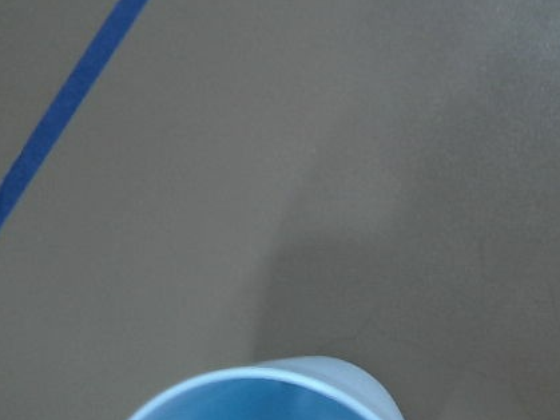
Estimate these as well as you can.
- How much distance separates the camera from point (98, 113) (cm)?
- Close to 23.0 cm.
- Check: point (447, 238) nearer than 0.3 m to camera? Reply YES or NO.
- YES
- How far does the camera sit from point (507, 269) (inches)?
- Estimated at 7.8 in.
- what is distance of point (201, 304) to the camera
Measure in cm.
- About 21.5 cm from the camera.
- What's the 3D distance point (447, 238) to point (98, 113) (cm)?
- Roughly 13.3 cm.
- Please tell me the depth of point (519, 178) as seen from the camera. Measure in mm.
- 199 mm, roughly.
